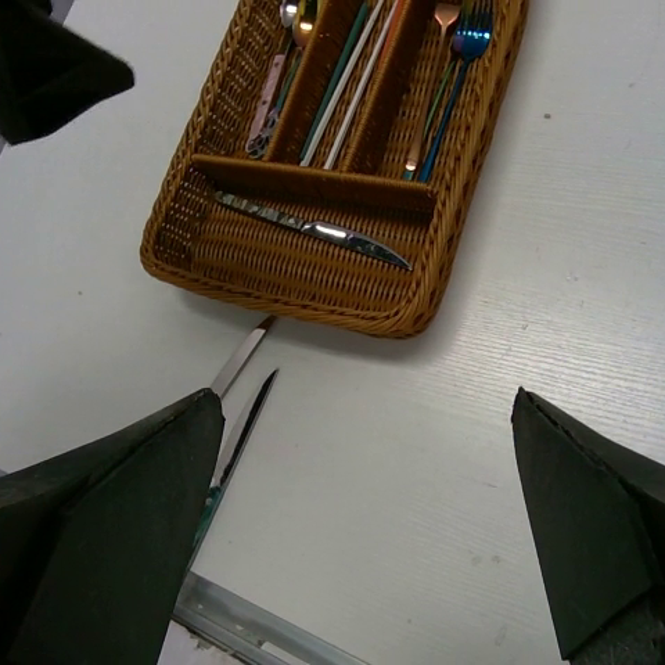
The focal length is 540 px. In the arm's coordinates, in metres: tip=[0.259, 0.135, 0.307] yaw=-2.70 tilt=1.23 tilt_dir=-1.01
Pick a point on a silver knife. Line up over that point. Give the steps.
Silver knife: pixel (348, 238)
Going straight down, the gripper lands at: (505, 479)
Error right in the image ≈ -0.128 m
Error up in the image ≈ 0.216 m
Image right, in the arm's axes = (cos(yaw), sin(yaw)) = (cos(-2.70), sin(-2.70)) = (-0.904, -0.427)
Image up, in the arm's axes = (-sin(yaw), cos(yaw)) = (0.427, -0.904)
Move = error right · image right + error up · image up = -0.128 · (-0.904, -0.427) + 0.216 · (0.427, -0.904) = (0.208, -0.141) m
Target = tip + move = (0.259, 0.135) + (0.208, -0.141) = (0.467, -0.006) m
Distance to move = √(0.208² + (-0.141)²) = 0.251 m
Lined up before moving (within 0.02 m)? 0.251 ≥ 0.02, so no
